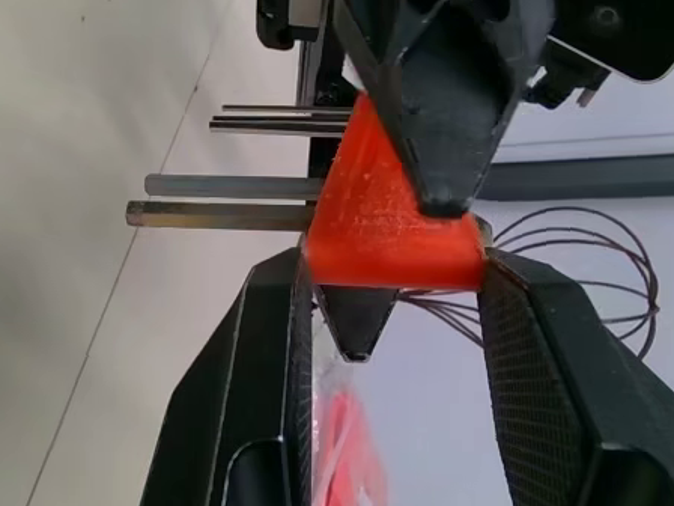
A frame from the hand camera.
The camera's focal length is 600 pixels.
**Question:** Compare point column 97, row 95 with point column 42, row 378: which one is closer to the camera?
**Answer:** point column 42, row 378

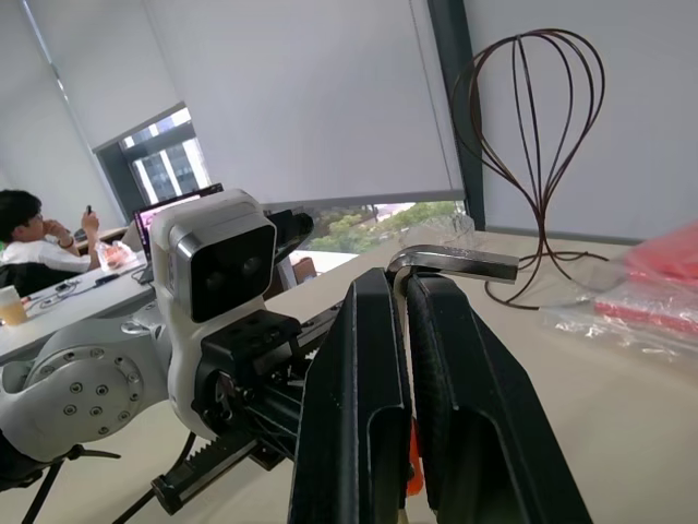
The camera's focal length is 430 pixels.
**Question:** Compare point column 641, row 275 with point column 218, row 417: which one is closer to the camera?
**Answer:** point column 218, row 417

